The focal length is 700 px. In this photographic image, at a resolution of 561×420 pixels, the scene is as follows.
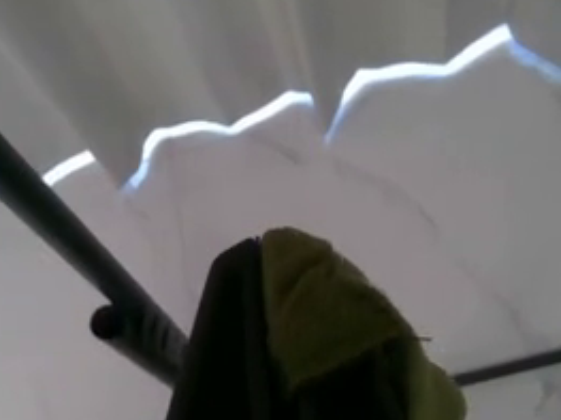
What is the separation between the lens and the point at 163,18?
1130 mm

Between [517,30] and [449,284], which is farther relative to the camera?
[517,30]

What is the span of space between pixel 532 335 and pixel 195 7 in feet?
2.436

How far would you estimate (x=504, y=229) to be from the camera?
121.2 cm

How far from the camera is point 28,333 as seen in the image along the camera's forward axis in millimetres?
1269

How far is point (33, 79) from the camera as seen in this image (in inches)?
43.02

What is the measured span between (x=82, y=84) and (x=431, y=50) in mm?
631

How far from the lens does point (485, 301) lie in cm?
115.8

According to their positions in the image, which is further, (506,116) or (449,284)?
(506,116)

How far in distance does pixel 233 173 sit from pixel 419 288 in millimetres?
417

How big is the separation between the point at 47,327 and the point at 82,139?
362mm

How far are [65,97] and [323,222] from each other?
500 millimetres

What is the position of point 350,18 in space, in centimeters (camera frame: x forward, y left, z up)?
(122.1, -11.4, 31.9)

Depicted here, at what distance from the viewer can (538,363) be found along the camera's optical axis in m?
1.094

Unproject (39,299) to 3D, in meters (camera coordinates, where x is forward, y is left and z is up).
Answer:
(1.299, 0.470, -0.174)

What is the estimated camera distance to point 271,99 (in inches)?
53.75

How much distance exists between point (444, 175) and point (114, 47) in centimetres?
61.8

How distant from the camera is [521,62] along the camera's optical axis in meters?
1.355

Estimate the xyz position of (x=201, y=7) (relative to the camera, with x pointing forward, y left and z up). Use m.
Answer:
(1.127, 0.128, 0.319)

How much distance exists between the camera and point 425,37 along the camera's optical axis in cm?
129.7
